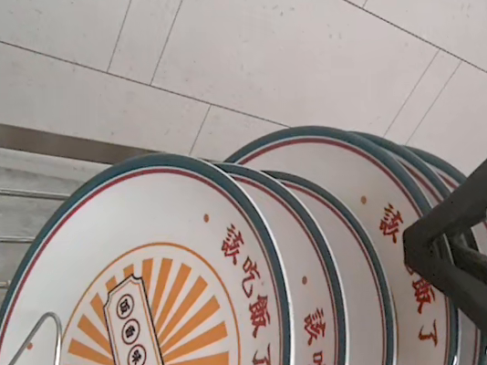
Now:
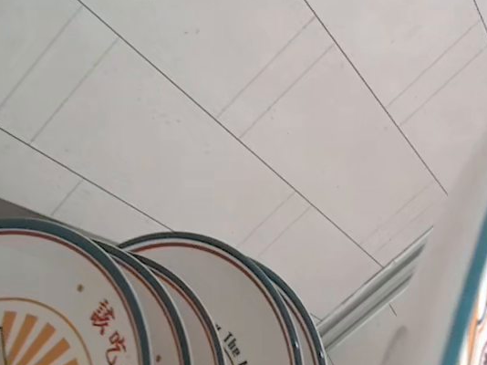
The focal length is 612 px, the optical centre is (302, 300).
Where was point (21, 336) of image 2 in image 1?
[161, 282]
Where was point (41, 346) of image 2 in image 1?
[180, 288]
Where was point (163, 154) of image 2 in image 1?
[285, 53]
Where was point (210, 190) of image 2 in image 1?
[343, 78]
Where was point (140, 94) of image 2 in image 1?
out of view
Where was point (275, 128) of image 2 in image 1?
out of view
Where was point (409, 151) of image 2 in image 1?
out of view
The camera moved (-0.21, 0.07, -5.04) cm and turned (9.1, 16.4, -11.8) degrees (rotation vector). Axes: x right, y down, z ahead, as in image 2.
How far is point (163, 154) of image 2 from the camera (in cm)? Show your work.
Match in image 1: (285, 53)
Lens distortion: small, but non-square pixels can throw off triangulation
Depth by eye ≈ 60.7 cm
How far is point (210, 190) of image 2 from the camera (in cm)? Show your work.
Match in image 1: (343, 78)
Lens distortion: small, but non-square pixels can throw off triangulation
Depth by eye ≈ 66.7 cm
